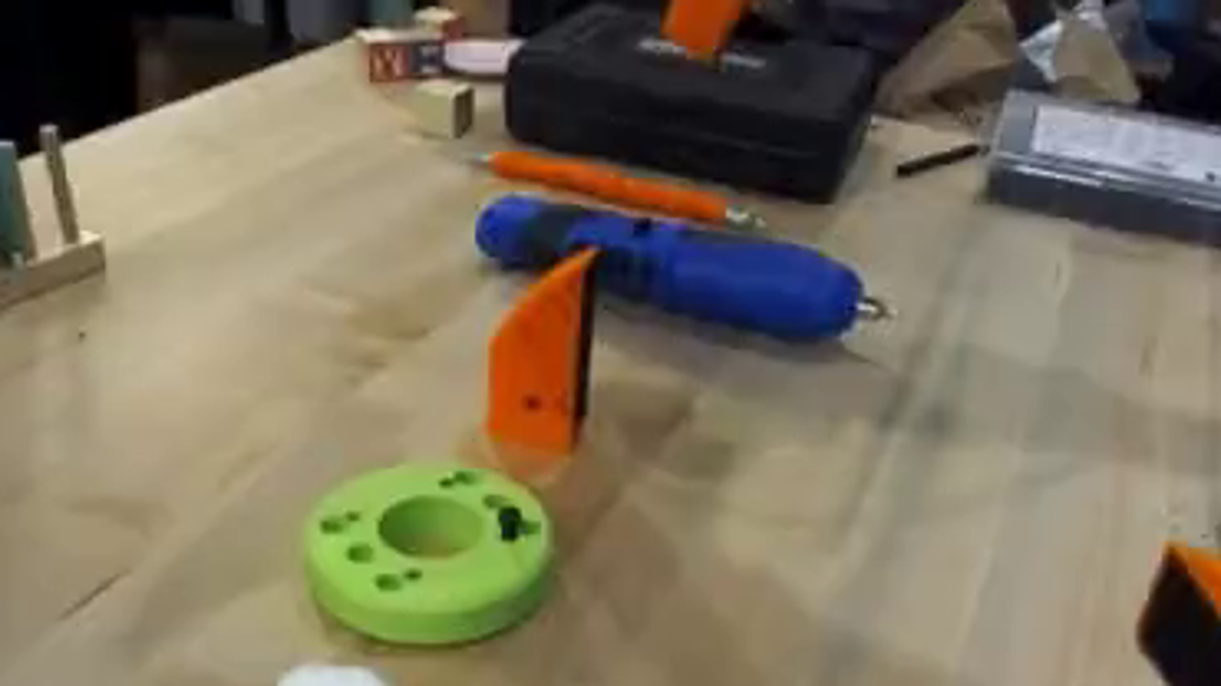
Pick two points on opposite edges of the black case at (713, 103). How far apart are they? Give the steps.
True span ~ 23.4 cm
Edge pixels: (509, 67), (864, 130)
Apparent span = sqrt((864 - 509)**2 + (130 - 67)**2) = 361 px
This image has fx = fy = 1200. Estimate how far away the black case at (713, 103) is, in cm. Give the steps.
Depth = focal length * true span / apparent span = 1200 * 23.4 / 361 = 77.8 cm
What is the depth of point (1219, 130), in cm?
88.6
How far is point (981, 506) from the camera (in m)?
0.511
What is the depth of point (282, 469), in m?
0.488
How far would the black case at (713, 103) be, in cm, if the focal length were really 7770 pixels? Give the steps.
Depth = focal length * true span / apparent span = 7770 * 23.4 / 361 = 503.7 cm
